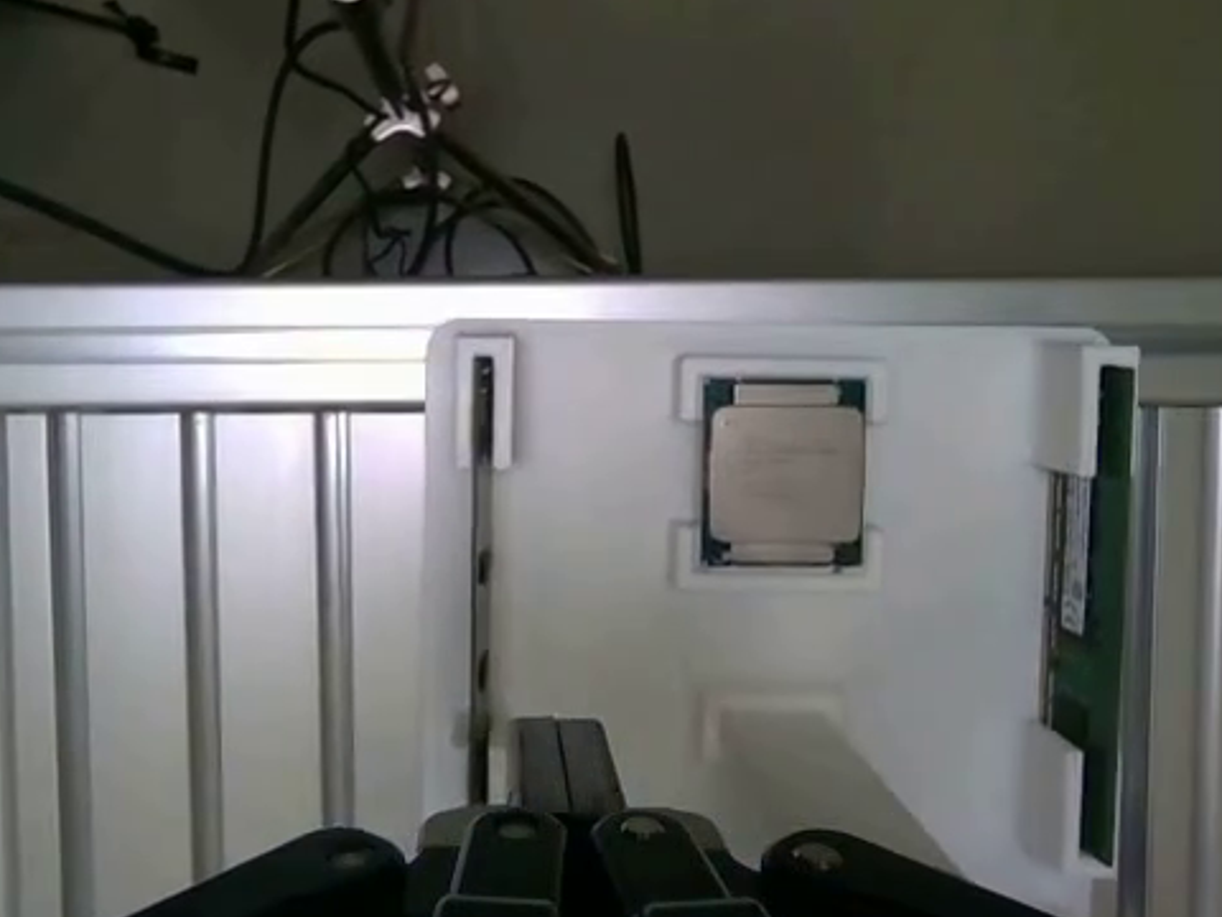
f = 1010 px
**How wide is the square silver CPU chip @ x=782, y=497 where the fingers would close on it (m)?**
0.043

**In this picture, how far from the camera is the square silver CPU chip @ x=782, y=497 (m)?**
0.273

